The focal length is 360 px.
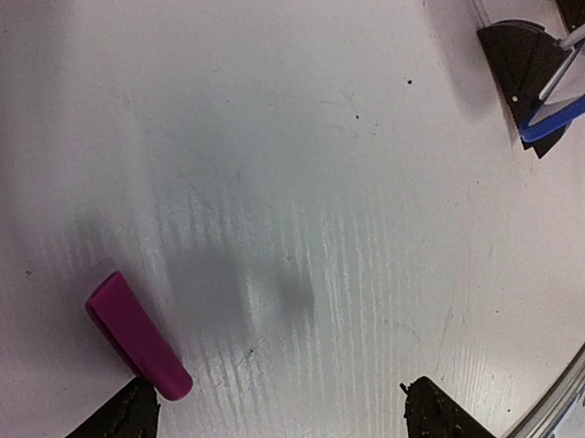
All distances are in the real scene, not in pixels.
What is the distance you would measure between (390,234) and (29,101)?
0.430 ft

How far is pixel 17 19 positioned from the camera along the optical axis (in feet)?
0.224

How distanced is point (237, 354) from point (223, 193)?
5.4cm

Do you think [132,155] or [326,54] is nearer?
[132,155]

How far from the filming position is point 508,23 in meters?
0.137

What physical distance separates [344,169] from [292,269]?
0.038 meters

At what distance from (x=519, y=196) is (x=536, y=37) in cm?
9.6

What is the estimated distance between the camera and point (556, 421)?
1.066 ft

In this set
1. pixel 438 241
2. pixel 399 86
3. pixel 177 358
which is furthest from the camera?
pixel 438 241

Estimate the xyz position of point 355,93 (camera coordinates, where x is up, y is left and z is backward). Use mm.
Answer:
(44, -22, -122)

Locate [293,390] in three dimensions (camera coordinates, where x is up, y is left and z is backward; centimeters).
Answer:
(-6.5, -0.1, -12.8)

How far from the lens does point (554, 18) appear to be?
205 mm

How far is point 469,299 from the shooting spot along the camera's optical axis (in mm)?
176

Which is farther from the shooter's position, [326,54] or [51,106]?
[326,54]

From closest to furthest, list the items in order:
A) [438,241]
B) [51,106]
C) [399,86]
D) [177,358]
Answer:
[51,106] < [177,358] < [399,86] < [438,241]

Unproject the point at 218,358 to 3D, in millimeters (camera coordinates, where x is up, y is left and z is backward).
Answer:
(-46, 24, -112)

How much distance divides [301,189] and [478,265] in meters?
0.118

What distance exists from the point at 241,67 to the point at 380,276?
9.3cm

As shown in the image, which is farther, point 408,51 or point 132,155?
point 408,51

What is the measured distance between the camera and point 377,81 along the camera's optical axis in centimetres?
12.6

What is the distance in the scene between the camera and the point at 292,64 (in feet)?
0.359

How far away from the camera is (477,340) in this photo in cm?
18.9

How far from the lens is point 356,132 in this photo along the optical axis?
0.125m
